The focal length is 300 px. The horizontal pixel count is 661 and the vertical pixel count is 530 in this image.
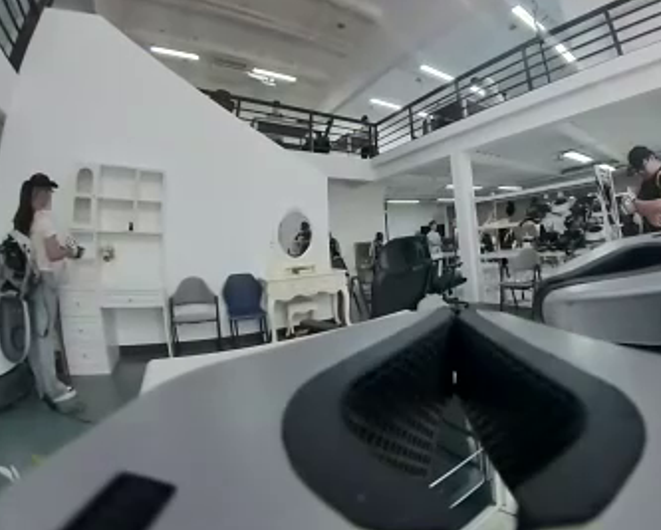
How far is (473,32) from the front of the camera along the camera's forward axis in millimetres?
3522

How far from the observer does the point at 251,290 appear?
3574 millimetres

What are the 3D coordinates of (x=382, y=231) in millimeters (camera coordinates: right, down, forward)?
(1021, -663, 6152)

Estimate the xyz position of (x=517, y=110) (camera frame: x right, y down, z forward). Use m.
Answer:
(2.189, -1.822, 2.793)

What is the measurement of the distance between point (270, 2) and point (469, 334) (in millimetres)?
6471

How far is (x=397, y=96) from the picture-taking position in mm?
5321

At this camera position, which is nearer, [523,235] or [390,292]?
[390,292]

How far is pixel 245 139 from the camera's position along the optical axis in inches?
137.77

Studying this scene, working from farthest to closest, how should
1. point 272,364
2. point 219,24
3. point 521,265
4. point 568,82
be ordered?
1. point 219,24
2. point 521,265
3. point 568,82
4. point 272,364

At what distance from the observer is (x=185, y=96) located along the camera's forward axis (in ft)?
10.039

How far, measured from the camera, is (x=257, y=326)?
11.865 feet

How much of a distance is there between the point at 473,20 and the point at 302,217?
410.8cm

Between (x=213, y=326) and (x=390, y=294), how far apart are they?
256.0cm

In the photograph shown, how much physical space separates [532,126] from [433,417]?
3.818 metres

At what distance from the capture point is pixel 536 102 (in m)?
2.524

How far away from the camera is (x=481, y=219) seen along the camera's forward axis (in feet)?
12.691

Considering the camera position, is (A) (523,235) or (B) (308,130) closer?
(A) (523,235)

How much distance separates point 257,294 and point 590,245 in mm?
3731

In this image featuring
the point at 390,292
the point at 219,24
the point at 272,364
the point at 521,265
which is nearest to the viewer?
the point at 272,364

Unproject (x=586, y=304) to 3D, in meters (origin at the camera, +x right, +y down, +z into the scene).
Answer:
(0.123, 0.030, 0.119)

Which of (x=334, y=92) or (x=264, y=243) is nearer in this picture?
(x=264, y=243)

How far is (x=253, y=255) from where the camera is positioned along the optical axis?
368.7cm

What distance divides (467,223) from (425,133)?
5.912ft
